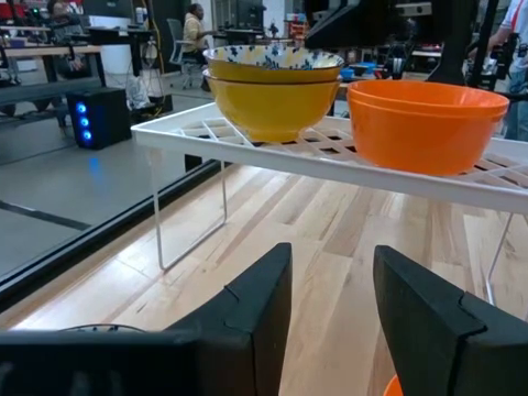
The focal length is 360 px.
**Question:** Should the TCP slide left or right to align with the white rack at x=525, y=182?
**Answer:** right

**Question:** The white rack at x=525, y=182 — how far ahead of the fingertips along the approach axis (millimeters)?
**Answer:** around 157 millimeters

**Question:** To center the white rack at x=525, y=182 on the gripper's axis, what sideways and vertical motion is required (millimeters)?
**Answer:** 151 millimeters right; 21 millimeters down

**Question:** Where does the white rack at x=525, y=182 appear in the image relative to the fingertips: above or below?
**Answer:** above

